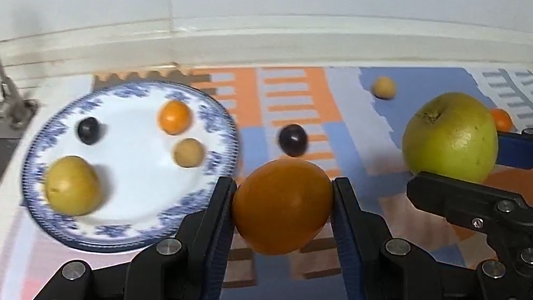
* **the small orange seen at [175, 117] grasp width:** 34 mm
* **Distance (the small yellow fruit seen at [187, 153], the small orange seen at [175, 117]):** 48 mm
